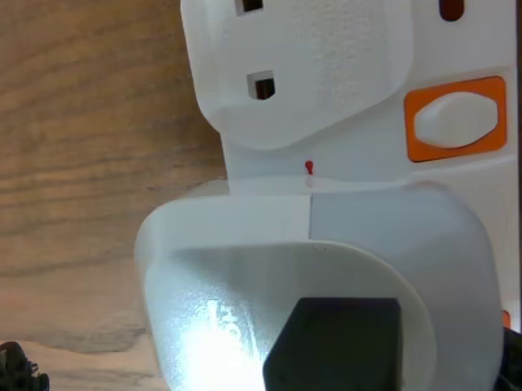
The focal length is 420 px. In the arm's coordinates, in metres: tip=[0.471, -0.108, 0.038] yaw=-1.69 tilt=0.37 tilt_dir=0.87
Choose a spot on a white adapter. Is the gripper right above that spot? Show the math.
White adapter: pixel (353, 69)
Spot straight below the gripper: (223, 364)
Error right in the picture ≈ 0.024 m
Error up in the picture ≈ 0.064 m
Picture right, in the arm's axes = (cos(yaw), sin(yaw)) = (cos(-1.69), sin(-1.69)) = (-0.119, -0.993)
Picture up, in the arm's axes = (-sin(yaw), cos(yaw)) = (0.993, -0.119)
Move = error right × picture right + error up × picture up = 0.024 × (-0.119, -0.993) + 0.064 × (0.993, -0.119) = (0.061, -0.031) m
Goal = tip + move = (0.471, -0.108) + (0.061, -0.031) = (0.532, -0.139) m
Length of the move = √(0.061² + (-0.031)²) = 0.068 m
Lined up (within 0.02 m)? 0.068 ≥ 0.02, so no
